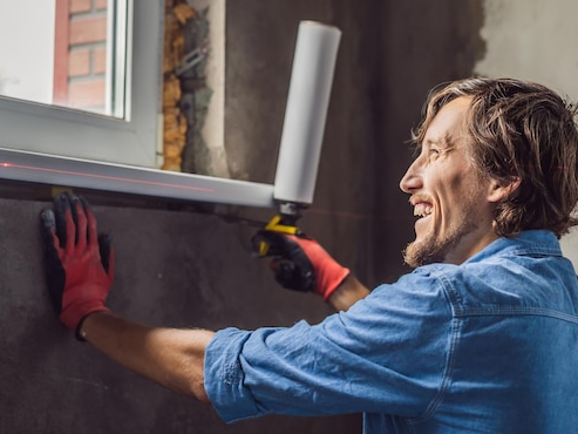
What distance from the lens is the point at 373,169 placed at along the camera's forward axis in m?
2.25

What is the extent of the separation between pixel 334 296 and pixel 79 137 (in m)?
0.66

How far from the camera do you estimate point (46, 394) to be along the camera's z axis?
1378 mm

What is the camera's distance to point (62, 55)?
63.8 inches

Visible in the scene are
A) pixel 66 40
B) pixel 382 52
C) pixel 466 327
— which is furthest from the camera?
pixel 382 52

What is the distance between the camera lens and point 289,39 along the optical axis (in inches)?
79.4

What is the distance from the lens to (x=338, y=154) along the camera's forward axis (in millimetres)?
2158

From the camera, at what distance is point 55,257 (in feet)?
4.49

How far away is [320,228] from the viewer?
2.07 metres

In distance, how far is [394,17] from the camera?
2.24m

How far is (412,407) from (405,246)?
111 cm

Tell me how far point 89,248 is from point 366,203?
40.0 inches

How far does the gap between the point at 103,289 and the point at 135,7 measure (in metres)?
0.66

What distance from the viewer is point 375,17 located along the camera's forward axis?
226cm

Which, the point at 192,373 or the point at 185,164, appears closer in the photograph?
the point at 192,373

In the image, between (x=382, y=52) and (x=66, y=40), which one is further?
(x=382, y=52)

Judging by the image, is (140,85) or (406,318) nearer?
(406,318)

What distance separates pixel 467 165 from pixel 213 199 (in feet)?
1.88

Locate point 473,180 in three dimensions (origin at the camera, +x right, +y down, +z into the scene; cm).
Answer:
(30, -6, 129)

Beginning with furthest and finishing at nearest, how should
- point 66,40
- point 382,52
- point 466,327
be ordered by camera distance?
point 382,52 → point 66,40 → point 466,327

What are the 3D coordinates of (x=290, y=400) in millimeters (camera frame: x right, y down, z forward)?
(2, 264, 1123)

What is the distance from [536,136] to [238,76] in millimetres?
815

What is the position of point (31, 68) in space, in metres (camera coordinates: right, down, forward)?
(-0.51, -0.29, 1.53)
